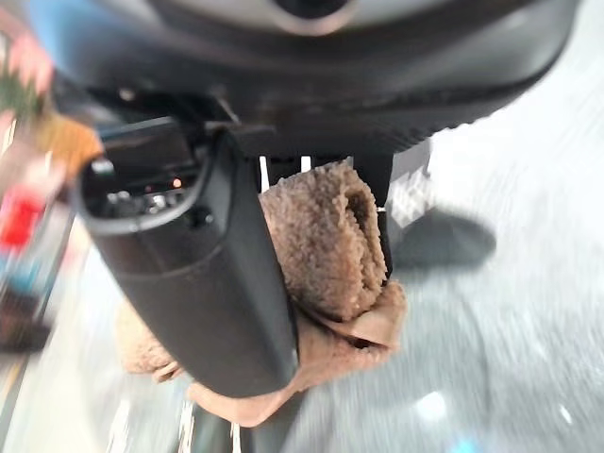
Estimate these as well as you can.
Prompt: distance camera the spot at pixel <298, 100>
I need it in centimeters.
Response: 5.5

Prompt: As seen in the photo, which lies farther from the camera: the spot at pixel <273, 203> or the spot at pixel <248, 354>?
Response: spot at pixel <273, 203>

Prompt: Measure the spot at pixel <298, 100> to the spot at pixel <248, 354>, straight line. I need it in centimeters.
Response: 6.6

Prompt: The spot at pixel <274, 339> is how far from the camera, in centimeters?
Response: 8.2

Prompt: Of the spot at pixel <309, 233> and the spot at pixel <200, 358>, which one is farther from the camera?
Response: spot at pixel <309, 233>

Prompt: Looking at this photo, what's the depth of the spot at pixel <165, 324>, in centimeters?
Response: 6.8

